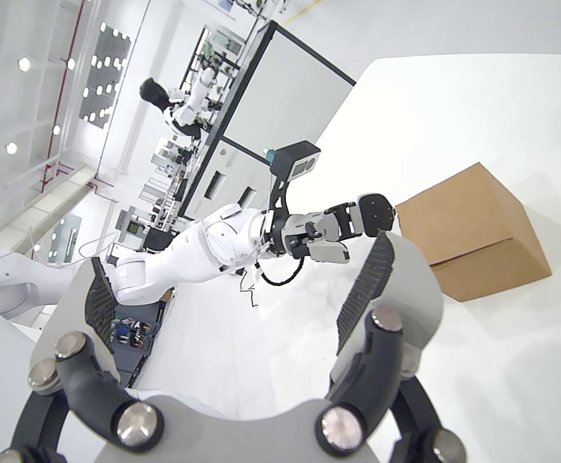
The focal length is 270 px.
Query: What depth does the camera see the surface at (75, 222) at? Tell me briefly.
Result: Somewhere near 5.28m.
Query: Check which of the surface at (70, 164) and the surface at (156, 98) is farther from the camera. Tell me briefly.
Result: That's the surface at (70, 164).
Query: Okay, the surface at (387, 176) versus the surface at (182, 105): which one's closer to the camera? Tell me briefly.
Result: the surface at (387, 176)
